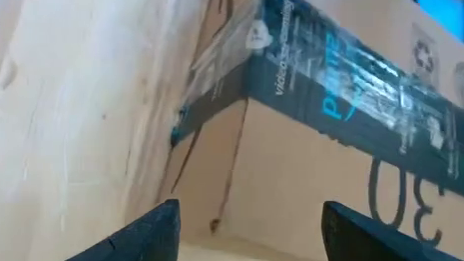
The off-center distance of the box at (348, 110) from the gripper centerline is 7 centimeters right.
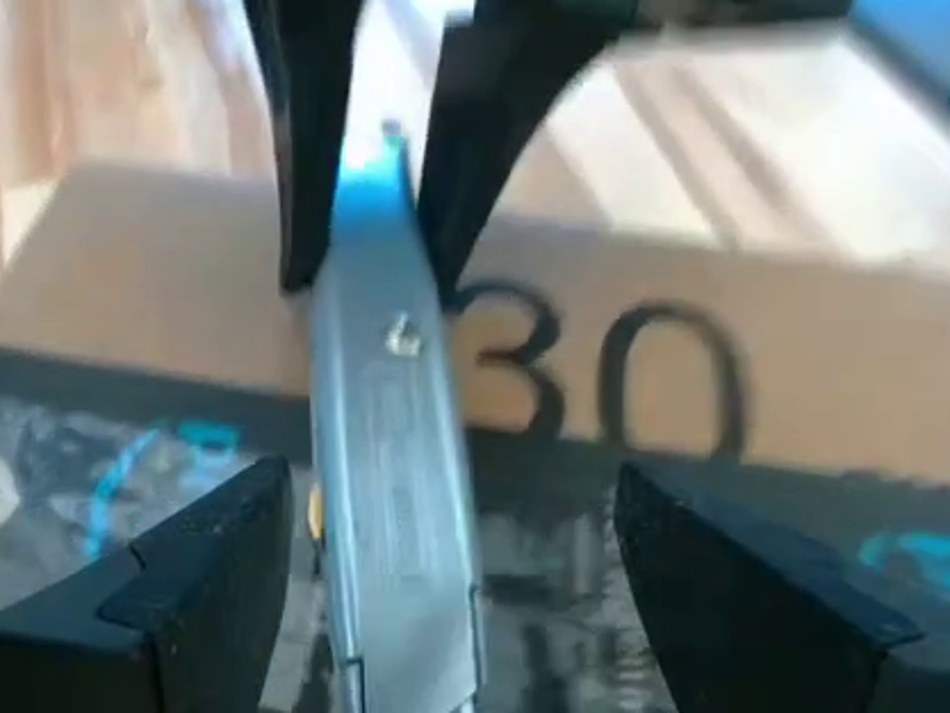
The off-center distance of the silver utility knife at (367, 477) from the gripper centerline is 1 centimeter left.
